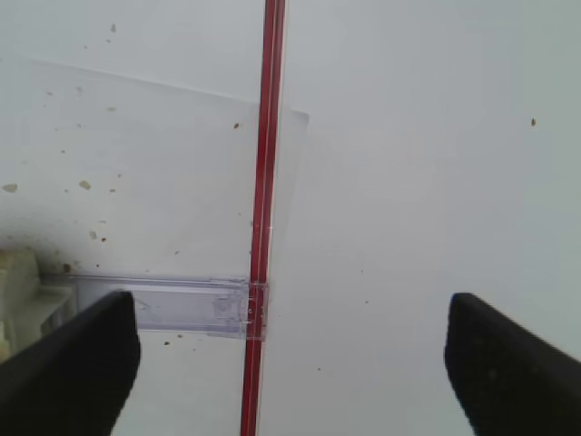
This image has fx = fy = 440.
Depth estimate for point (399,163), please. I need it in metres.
0.262 m
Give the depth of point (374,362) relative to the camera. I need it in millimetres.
297 mm
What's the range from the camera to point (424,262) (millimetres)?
279 mm
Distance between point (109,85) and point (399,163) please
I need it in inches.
6.6 in
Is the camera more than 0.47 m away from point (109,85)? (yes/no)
no
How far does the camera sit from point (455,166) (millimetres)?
264 mm
